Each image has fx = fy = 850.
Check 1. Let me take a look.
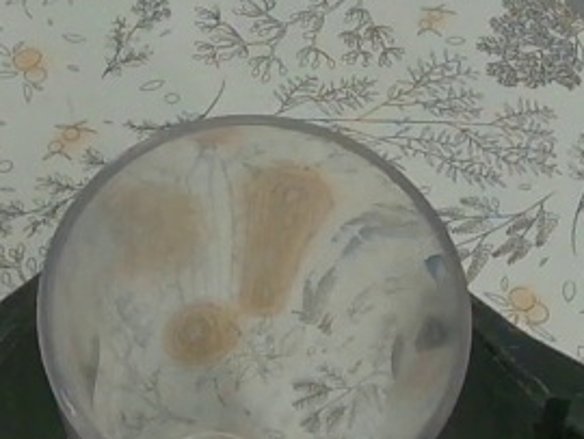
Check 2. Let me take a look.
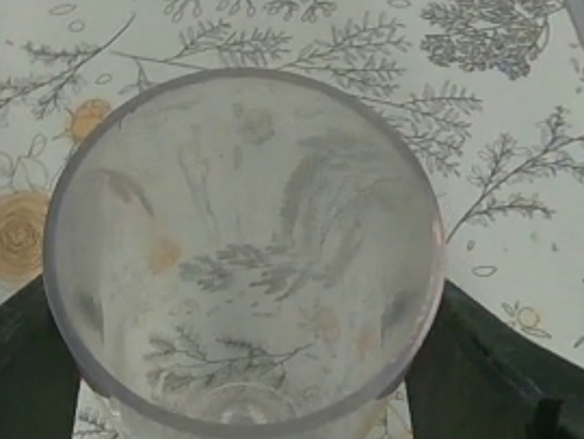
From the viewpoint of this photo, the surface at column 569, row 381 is 9.6 cm away.
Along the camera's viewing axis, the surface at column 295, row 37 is 36.6 cm out.
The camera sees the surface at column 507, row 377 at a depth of 9.6 cm.
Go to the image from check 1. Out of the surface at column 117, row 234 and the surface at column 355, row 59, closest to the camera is the surface at column 117, row 234.
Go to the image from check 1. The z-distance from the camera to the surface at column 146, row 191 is 12.3 cm.
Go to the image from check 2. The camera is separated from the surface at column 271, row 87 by 13.0 cm.
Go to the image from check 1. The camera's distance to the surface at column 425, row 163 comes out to 38.1 cm.
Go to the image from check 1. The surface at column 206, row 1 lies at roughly 40.9 cm from the camera.
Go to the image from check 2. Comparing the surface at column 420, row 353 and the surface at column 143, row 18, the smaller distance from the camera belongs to the surface at column 420, row 353.
